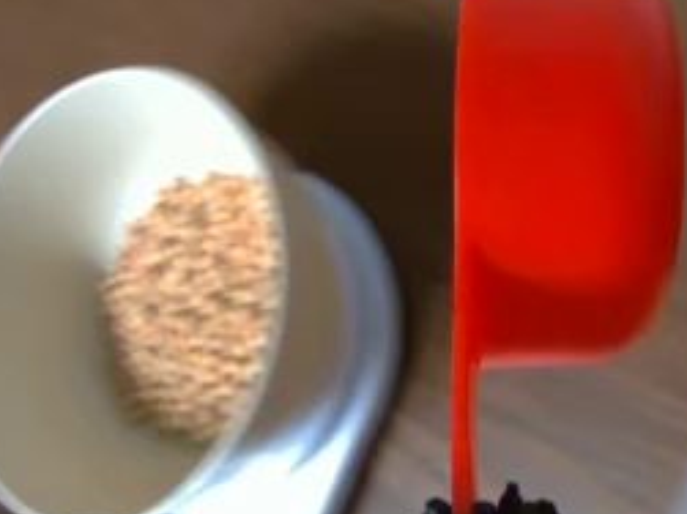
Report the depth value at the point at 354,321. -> Maybe 14.0 inches.
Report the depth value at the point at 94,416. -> Maybe 15.4 inches.
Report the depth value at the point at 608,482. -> Maybe 12.6 inches.
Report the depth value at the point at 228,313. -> Maybe 14.6 inches.
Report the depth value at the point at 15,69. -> Maybe 21.7 inches.
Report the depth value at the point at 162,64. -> Maybe 19.0 inches.
